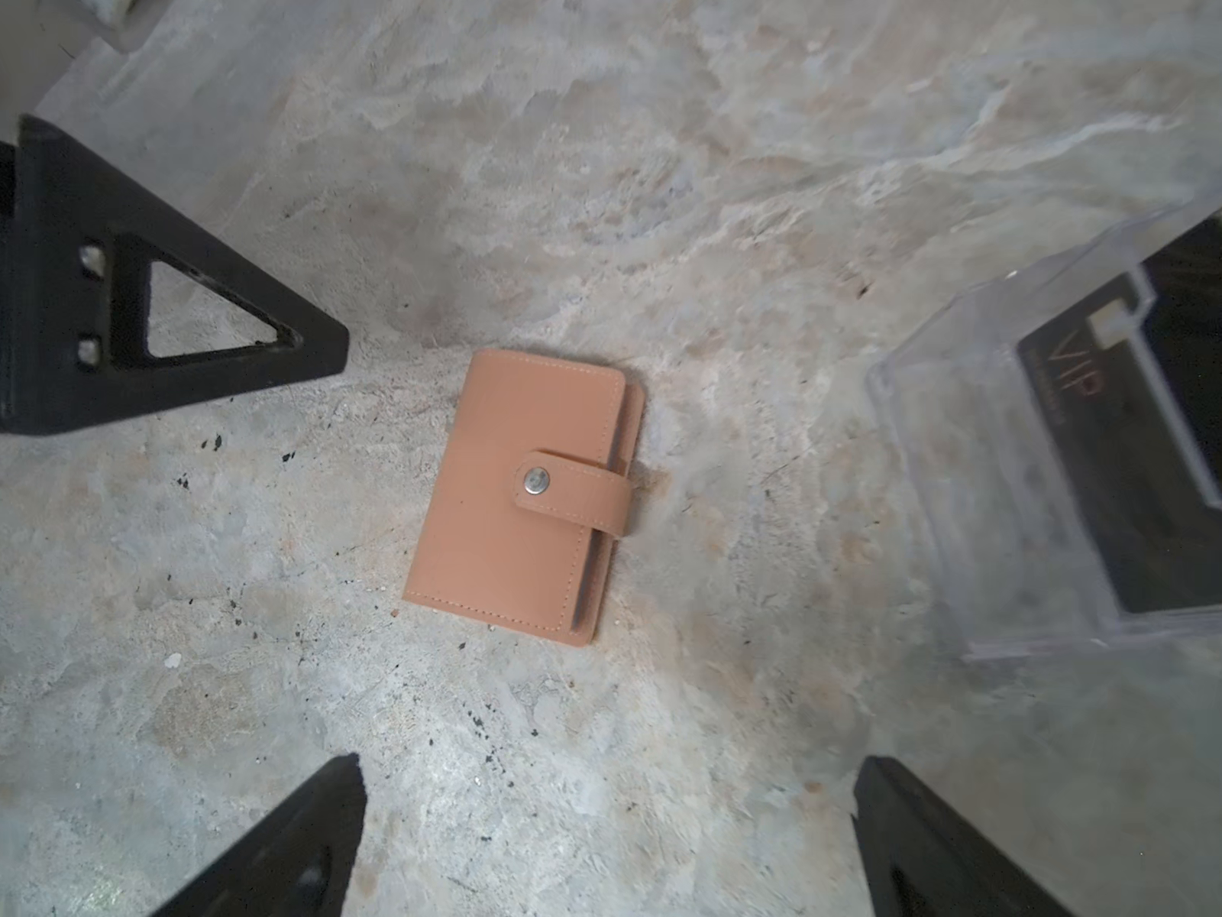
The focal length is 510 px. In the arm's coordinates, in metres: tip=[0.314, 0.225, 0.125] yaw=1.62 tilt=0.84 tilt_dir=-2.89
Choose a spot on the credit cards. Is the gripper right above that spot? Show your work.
Credit cards: at (1207, 444)
Where the gripper would land: (662, 740)
Error right in the image ≈ 0.149 m
Error up in the image ≈ 0.071 m
Image right, in the arm's axes = (cos(yaw), sin(yaw)) = (cos(1.62), sin(1.62)) = (-0.049, 0.999)
Image up, in the arm's axes = (-sin(yaw), cos(yaw)) = (-0.999, -0.049)
Move = error right × image right + error up × image up = 0.149 × (-0.049, 0.999) + 0.071 × (-0.999, -0.049) = (-0.078, 0.145) m
New position = tip + move = (0.314, 0.225) + (-0.078, 0.145) = (0.236, 0.370) m
Length of the move = √((-0.078)² + 0.145²) = 0.165 m
Lined up (within 0.02 m)? 0.165 ≥ 0.02, so no
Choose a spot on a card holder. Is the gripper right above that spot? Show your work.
Card holder: at (526, 491)
Where the gripper would land: (662, 740)
Error right in the image ≈ -0.048 m
Error up in the image ≈ 0.084 m
Image right, in the arm's axes = (cos(yaw), sin(yaw)) = (cos(1.62), sin(1.62)) = (-0.049, 0.999)
Image up, in the arm's axes = (-sin(yaw), cos(yaw)) = (-0.999, -0.049)
Move = error right × image right + error up × image up = -0.048 × (-0.049, 0.999) + 0.084 × (-0.999, -0.049) = (-0.082, -0.052) m
New position = tip + move = (0.314, 0.225) + (-0.082, -0.052) = (0.232, 0.173) m
Length of the move = √((-0.082)² + (-0.052)²) = 0.097 m
Lined up (within 0.02 m)? 0.097 ≥ 0.02, so no
